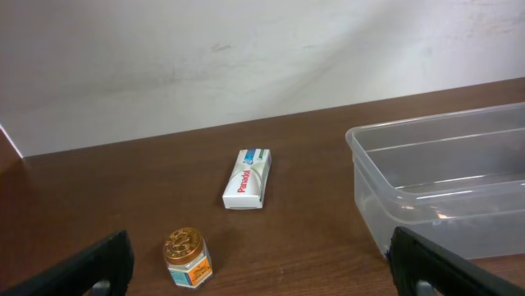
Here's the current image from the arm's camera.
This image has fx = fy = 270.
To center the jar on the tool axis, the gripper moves 7.1 cm to the left and 12.7 cm down.
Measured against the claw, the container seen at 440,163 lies right.
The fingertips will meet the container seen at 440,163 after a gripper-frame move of 22.8 cm to the right, 9.4 cm down and 22.7 cm forward.
